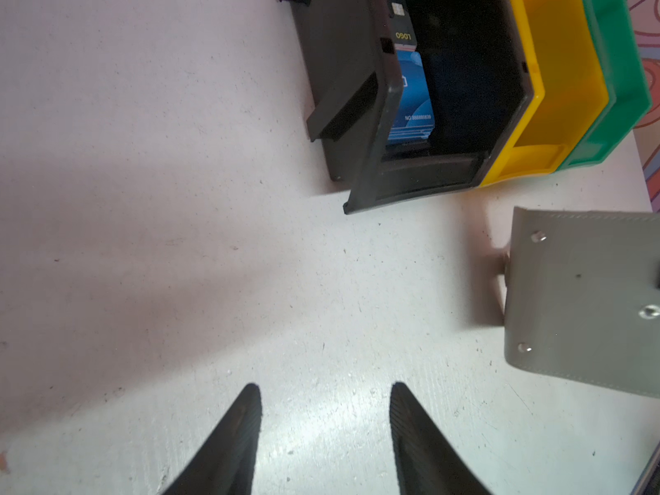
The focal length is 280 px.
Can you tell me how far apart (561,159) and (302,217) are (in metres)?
0.26

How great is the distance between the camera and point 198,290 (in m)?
0.14

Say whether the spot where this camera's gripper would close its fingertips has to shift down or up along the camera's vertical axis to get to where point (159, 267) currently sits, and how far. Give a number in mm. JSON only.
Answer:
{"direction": "up", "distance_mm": 41}

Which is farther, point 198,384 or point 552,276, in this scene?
point 552,276

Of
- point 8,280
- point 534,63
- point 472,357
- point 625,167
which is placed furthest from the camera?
point 625,167

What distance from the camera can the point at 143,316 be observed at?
132 mm

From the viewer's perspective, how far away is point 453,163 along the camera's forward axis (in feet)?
0.60

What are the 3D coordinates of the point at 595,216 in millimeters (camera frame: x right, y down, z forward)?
(162, -18, 171)

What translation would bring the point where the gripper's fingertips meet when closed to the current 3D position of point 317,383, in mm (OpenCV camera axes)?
(-5, 27, 74)

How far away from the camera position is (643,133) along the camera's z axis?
0.52 metres

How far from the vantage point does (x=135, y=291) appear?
131 mm

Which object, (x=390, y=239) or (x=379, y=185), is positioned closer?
(x=379, y=185)

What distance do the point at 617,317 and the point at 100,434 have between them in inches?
11.38

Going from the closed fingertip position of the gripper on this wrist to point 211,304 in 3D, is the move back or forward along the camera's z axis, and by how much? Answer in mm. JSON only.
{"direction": "forward", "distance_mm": 51}

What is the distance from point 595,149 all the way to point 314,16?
0.33 m

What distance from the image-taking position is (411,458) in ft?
0.24

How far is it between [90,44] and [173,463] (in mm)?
194

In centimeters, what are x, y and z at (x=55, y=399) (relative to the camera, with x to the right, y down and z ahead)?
(-11.5, 5.9, 11.4)

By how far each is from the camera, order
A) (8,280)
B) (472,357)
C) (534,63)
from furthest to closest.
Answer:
(472,357) → (534,63) → (8,280)

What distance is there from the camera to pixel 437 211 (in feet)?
0.77

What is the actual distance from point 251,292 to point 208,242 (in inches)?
1.38

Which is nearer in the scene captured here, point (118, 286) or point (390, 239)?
point (118, 286)

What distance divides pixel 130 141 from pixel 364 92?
4.68 inches

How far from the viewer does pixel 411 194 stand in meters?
0.18

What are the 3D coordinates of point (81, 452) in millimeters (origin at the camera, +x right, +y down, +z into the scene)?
(-105, 81, 117)

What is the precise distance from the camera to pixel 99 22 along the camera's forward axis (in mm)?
136

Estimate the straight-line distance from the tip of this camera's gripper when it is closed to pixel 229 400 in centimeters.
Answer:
7.5
